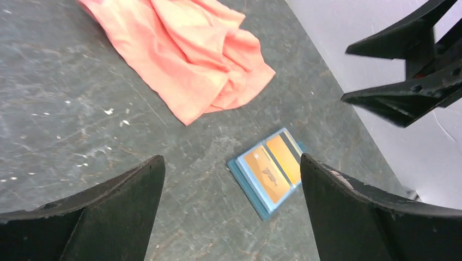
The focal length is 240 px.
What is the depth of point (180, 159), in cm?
32.8
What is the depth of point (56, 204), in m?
0.077
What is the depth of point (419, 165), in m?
0.596
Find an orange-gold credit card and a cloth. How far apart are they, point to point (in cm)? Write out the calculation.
Orange-gold credit card: at (270, 176), depth ≈ 37.5 cm
Cloth: at (178, 39), depth ≈ 36.3 cm
Difference across the image ≈ 25.8 cm
Depth difference = 37.5 - 36.3 = 1.2 cm
Distance = √(difference across the image² + depth difference²) = √(25.8² + 1.2²) = 25.8 cm
